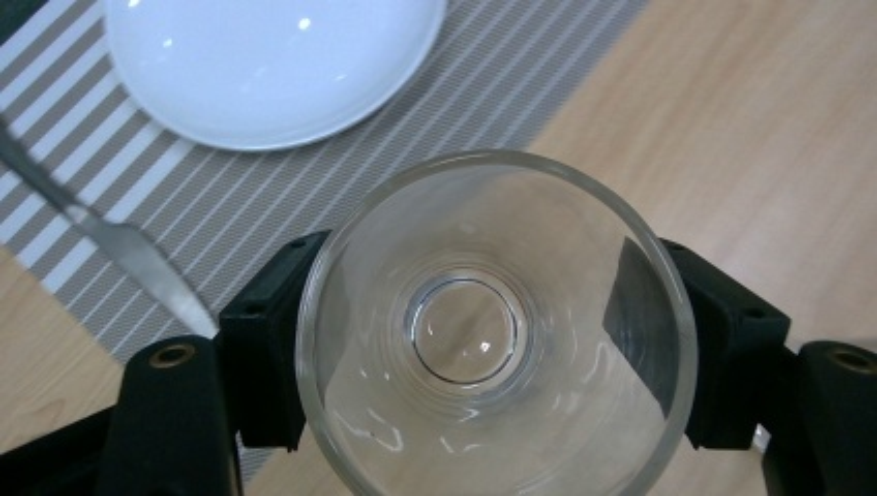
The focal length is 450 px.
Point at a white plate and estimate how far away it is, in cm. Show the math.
Position in the image: (257, 75)
Endpoints: (118, 75), (410, 75)
Apparent span = 410 - 118 = 292 px
Physical span: about 16.8 cm
Depth = focal length * physical span / apparent span = 450 * 16.8 / 292 = 25.9 cm
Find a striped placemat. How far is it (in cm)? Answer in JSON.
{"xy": [220, 203], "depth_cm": 25.0}
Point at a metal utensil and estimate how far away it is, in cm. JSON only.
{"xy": [129, 249], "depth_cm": 24.6}
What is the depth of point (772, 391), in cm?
7.2
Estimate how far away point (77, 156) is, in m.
0.261
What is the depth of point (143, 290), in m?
0.241
